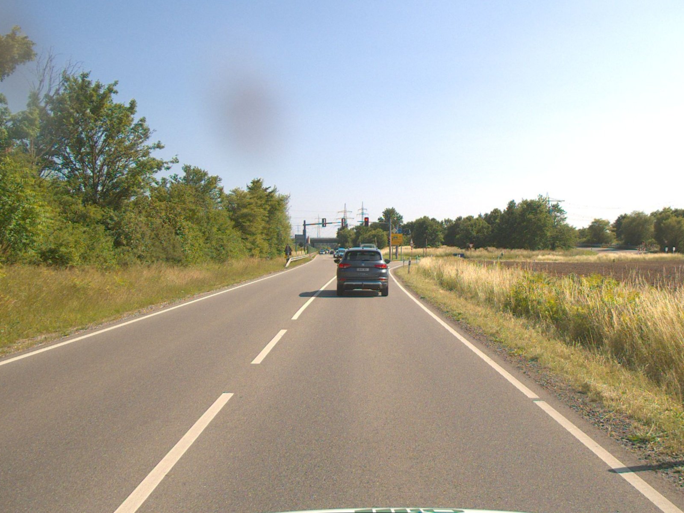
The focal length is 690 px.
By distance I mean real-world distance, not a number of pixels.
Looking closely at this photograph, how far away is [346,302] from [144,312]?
19.3 ft

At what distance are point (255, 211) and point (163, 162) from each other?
30.1m

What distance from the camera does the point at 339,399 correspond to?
7140 mm

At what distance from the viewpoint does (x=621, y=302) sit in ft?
38.6

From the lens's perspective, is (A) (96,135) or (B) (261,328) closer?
(B) (261,328)

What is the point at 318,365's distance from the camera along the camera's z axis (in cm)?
932

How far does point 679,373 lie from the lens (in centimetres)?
877

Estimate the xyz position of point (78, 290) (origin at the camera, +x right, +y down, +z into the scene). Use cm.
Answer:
(-651, 80, 1737)

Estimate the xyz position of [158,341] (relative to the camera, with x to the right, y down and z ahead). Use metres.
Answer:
(-3.04, 1.34, 11.60)

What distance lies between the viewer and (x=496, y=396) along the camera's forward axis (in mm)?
7262

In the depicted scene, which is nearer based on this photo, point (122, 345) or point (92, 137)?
point (122, 345)

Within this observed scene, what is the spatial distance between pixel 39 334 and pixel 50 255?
28.3ft

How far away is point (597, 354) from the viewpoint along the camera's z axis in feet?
35.0

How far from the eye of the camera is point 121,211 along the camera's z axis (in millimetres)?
28929

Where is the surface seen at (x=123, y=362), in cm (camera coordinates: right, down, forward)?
(-292, 135, 938)

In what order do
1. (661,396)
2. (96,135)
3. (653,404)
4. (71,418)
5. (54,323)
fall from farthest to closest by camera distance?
(96,135) > (54,323) > (661,396) > (653,404) > (71,418)

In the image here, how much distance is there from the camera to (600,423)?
6167 millimetres

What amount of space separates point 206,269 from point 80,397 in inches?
1249

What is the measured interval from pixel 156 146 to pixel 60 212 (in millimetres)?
6552

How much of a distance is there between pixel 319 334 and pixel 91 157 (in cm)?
1859

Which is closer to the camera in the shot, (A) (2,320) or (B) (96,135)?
(A) (2,320)

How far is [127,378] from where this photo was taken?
8.36 metres

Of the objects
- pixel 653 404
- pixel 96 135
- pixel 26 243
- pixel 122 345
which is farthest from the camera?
pixel 96 135
